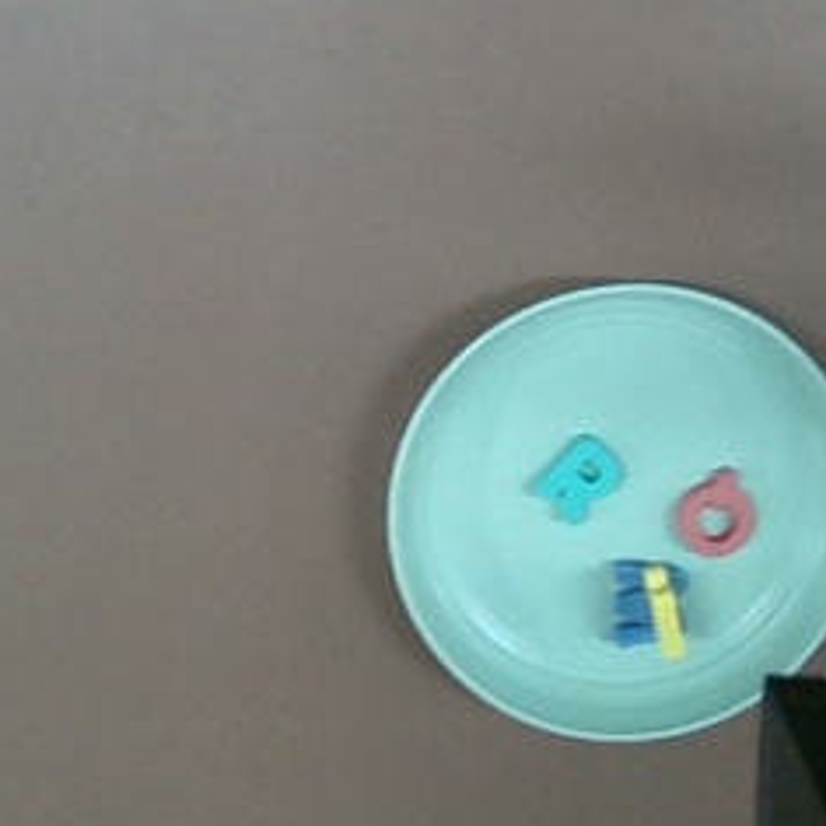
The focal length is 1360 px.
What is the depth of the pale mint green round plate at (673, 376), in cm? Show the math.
Physical span ≈ 19.7 cm
Edge pixels: (628, 285), (628, 740)
Span in the image = 740 - 285 = 455 px
Distance from the camera = focal length · physical span / span in the image = 1360 · 19.7 / 455 = 58.9 cm
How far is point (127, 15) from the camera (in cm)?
55.3
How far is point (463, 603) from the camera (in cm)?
58.5
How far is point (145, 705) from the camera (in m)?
0.599
